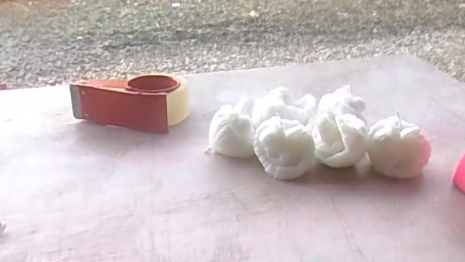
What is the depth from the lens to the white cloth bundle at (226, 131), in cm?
55.6
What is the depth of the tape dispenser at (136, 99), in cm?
65.7
